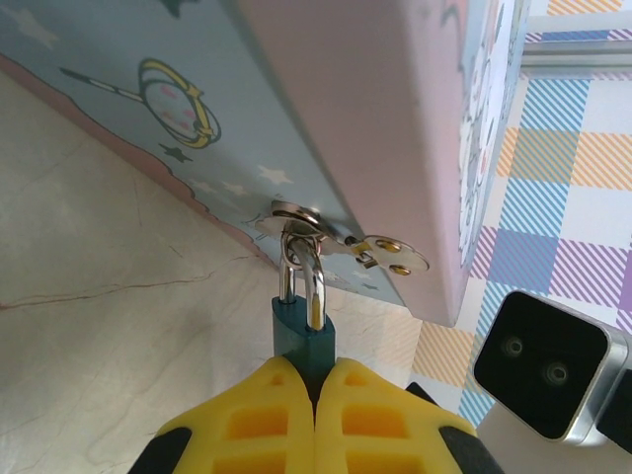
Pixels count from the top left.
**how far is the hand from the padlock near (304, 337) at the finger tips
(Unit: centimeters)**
1.7 cm.

